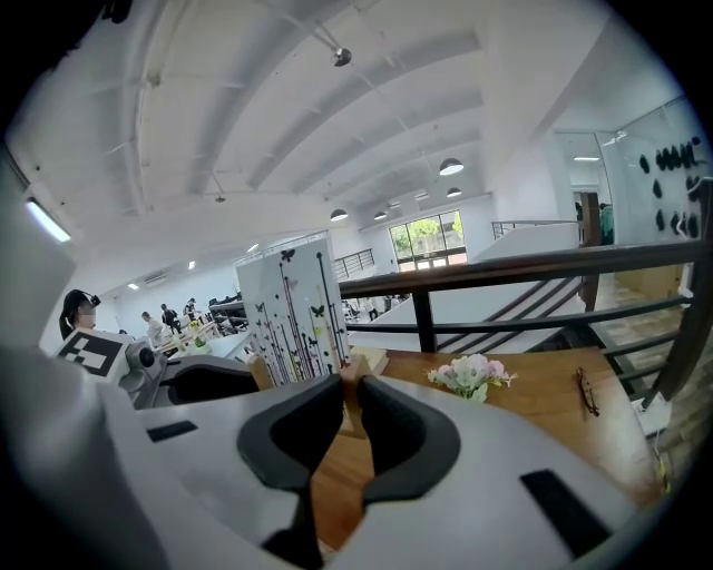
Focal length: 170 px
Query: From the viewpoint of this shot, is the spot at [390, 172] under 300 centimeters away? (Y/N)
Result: N
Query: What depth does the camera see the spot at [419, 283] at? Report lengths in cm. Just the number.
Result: 56.2
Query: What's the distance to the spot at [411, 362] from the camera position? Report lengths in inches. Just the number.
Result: 21.9
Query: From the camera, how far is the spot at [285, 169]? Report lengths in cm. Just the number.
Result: 361.6
